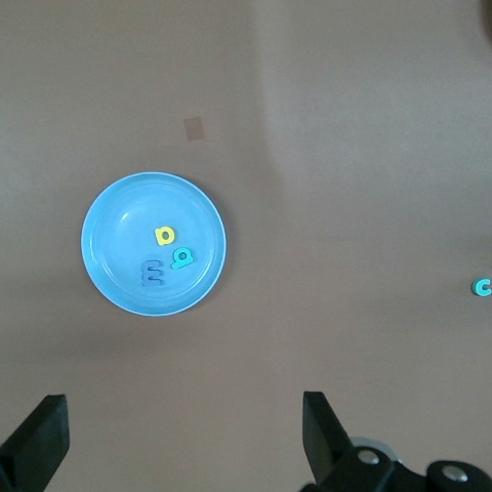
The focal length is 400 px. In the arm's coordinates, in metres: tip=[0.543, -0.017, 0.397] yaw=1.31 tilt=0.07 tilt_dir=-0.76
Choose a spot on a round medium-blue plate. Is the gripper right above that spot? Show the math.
Round medium-blue plate: pixel (111, 204)
Spot straight below the gripper: (214, 253)
Offset right in the image ~ -0.140 m
Offset up in the image ~ 0.071 m
Image right, in the arm's axes = (cos(yaw), sin(yaw)) = (cos(1.31), sin(1.31)) = (0.258, 0.966)
Image up, in the arm's axes = (-sin(yaw), cos(yaw)) = (-0.966, 0.258)
Move = offset right * image right + offset up * image up = -0.140 * (0.258, 0.966) + 0.071 * (-0.966, 0.258) = (-0.105, -0.117) m
Target = tip + move = (0.543, -0.017) + (-0.105, -0.117) = (0.438, -0.134) m
Distance to move = sqrt((-0.105)**2 + (-0.117)**2) = 0.157 m
Lined up (within 0.02 m)? 0.157 >= 0.02, so no
